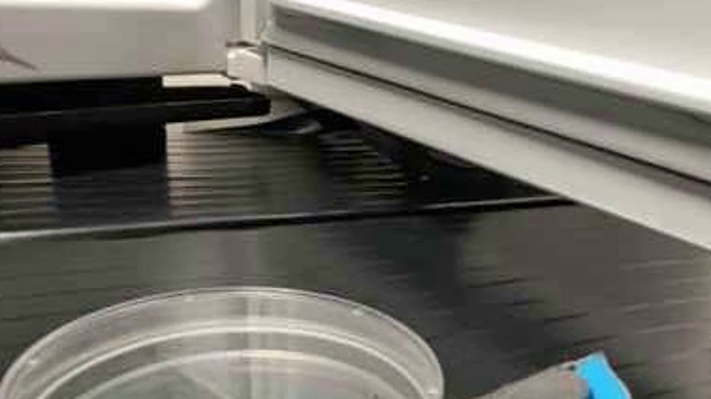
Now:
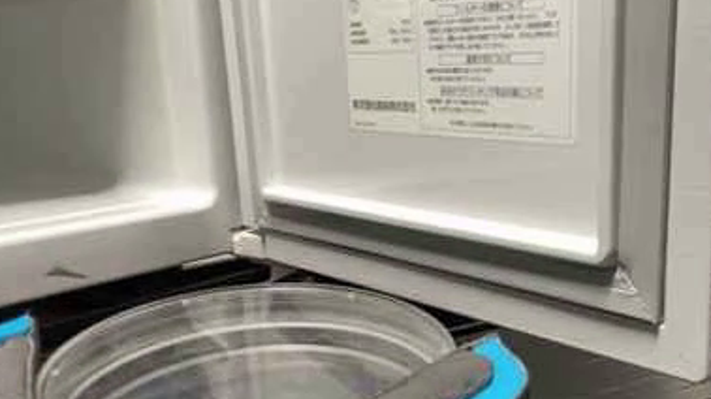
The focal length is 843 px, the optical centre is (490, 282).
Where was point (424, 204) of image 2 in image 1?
[482, 21]
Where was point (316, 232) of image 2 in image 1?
[332, 52]
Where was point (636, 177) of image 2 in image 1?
out of view
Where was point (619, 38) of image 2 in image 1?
out of view
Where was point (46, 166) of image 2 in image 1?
out of view
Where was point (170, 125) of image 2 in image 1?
out of view
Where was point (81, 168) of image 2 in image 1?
out of view
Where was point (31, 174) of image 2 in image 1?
out of view
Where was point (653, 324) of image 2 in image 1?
out of view
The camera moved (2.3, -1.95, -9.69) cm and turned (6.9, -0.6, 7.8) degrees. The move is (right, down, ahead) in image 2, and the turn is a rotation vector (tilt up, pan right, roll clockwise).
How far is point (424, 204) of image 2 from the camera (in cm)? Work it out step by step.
Same point in image 1: (482, 21)
Lens distortion: small
Without the rotation = (482, 21) rotated by (-6.9, 0.6, -7.8) degrees = (463, 131)
Shift in y = 131 - 204 = -73 px
Pixels from centre = 131 - 282 = -151 px
Depth = (focal length * move down - pixels from centre * move ahead) / shift = (843 * (-1.95) - (-151) * (-9.69)) / (-73) = (-1643.85 - 1463.19) / (-73) = -3107.04 / (-73) = 42.6 cm
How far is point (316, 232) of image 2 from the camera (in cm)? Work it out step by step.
Same point in image 1: (332, 52)
Lens distortion: small
Without the rotation = (332, 52) rotated by (-6.9, 0.6, -7.8) degrees = (323, 180)
Shift in y = 180 - 232 = -52 px
Pixels from centre = 180 - 282 = -102 px
Depth = (focal length * move down - pixels from centre * move ahead) / shift = (843 * (-1.95) - (-102) * (-9.69)) / (-52) = (-1643.85 - 988.38) / (-52) = -2632.23 / (-52) = 50.6 cm
